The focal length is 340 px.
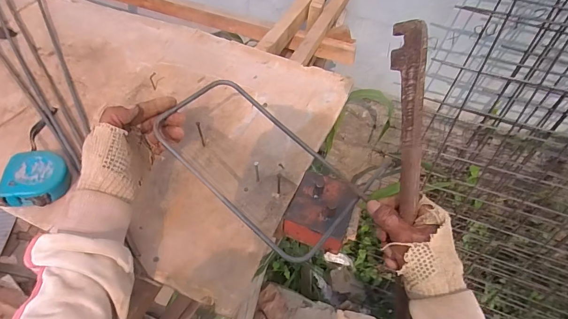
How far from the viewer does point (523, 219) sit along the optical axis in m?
1.31

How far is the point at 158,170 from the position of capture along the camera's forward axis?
0.53m

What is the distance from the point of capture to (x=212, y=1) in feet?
4.10

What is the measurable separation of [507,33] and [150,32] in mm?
1033

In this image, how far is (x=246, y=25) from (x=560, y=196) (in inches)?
50.55

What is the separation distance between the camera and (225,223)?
1.597 feet

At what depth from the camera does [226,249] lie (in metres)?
0.46

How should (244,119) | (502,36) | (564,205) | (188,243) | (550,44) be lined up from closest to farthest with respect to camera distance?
1. (188,243)
2. (244,119)
3. (550,44)
4. (502,36)
5. (564,205)

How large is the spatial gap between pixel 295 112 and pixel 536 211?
116.9cm

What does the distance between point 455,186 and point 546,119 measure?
17.42 inches

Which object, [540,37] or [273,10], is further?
[273,10]

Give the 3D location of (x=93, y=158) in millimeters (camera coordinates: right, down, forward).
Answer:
(-205, -1, 367)

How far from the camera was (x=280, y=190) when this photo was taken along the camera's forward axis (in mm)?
530

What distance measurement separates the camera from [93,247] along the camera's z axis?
0.34 m

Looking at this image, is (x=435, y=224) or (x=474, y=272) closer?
(x=435, y=224)

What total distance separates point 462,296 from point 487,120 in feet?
3.25

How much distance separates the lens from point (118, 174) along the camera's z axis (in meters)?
0.38

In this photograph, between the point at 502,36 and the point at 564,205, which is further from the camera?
the point at 564,205

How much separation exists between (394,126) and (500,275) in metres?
0.82

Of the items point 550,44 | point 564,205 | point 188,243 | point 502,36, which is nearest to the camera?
point 188,243

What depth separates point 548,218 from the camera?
4.115ft

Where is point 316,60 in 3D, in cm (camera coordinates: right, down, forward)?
(11.1, -33.5, 115.5)

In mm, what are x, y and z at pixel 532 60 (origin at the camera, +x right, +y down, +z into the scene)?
(684, -273, 937)
